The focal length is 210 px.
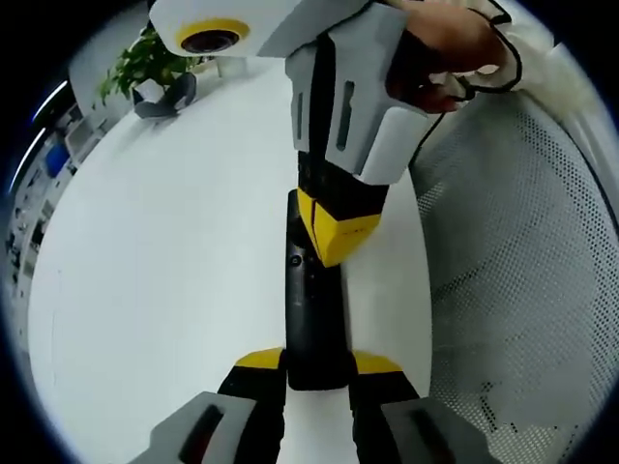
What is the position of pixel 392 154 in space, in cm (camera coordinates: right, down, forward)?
(2.4, -3.1, 6.1)

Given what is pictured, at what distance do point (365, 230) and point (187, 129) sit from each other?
355mm

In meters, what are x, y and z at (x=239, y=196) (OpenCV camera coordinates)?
(-0.076, -0.048, 0.179)

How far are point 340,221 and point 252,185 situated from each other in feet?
0.428

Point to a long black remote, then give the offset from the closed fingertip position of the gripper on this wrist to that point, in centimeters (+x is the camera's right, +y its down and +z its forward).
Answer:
(312, 324), offset (-0.1, -0.7, -1.5)

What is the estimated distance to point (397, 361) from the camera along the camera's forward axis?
0.372 feet

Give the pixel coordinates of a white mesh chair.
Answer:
(522, 290)

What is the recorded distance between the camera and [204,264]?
0.487ft

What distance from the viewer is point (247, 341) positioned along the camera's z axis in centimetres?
12.4

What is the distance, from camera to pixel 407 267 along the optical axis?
5.66 inches

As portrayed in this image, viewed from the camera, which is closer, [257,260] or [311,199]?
[311,199]

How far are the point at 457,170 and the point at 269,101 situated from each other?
0.305 m

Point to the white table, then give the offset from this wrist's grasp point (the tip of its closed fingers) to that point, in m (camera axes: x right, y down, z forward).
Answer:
(155, 251), offset (-0.158, -0.046, 0.029)

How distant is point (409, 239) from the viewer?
0.155 metres

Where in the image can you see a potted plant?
(145, 66)

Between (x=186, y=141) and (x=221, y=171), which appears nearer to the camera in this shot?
(x=221, y=171)

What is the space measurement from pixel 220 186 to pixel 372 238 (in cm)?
15.7

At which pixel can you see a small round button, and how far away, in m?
(295, 259), 0.140 m

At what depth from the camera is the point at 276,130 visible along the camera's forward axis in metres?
0.230

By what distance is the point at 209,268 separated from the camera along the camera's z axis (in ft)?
0.482

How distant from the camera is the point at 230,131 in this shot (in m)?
0.234
